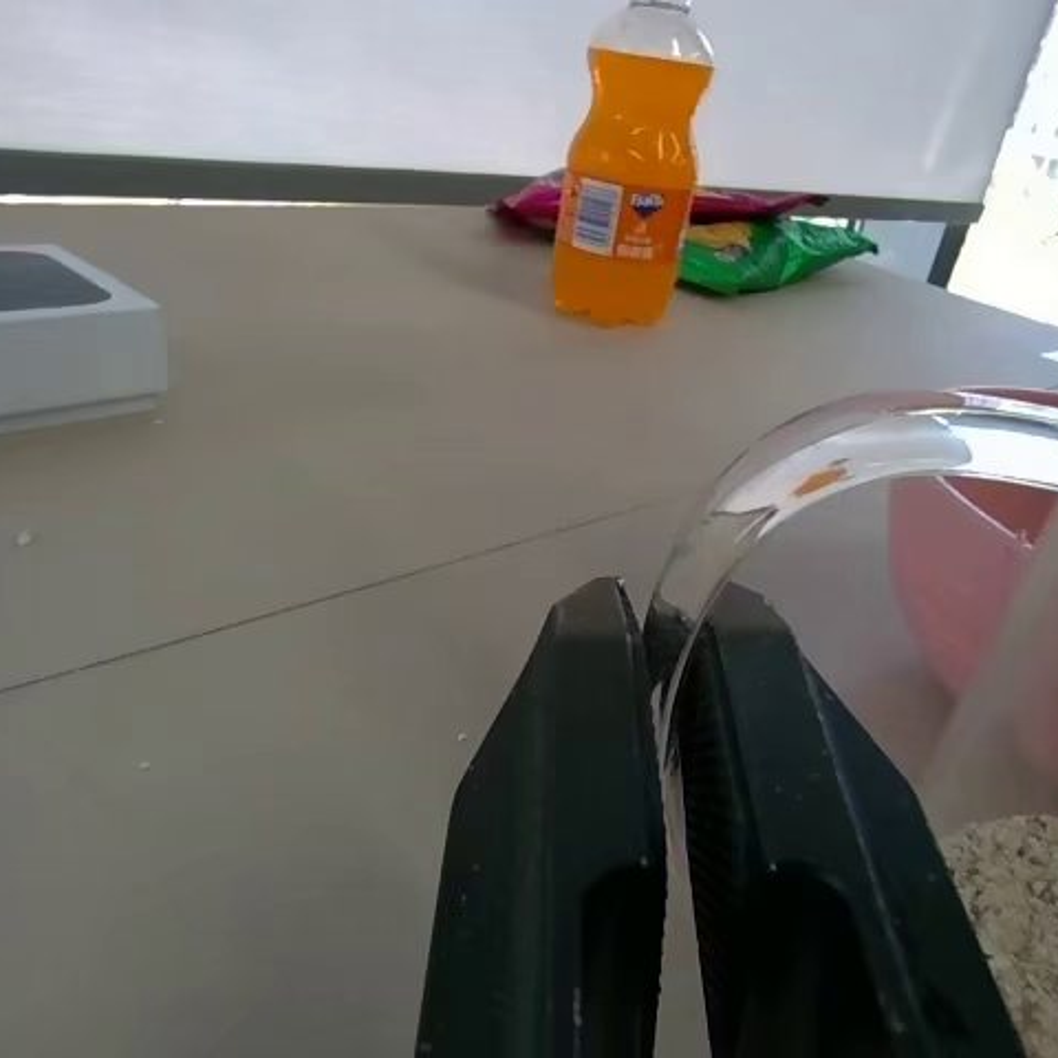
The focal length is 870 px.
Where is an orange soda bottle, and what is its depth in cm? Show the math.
Pixel: (631, 166)
Edges: (572, 148), (695, 172)
Span in the image = sqrt((695 - 572)^2 + (172 - 148)^2) = 125 px
Physical span ≈ 5.9 cm
Distance from the camera = focal length * physical span / span in the image = 870 * 5.9 / 125 = 41.1 cm
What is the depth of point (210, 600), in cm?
19.1
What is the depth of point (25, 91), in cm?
54.4
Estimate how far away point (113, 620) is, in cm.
18.0
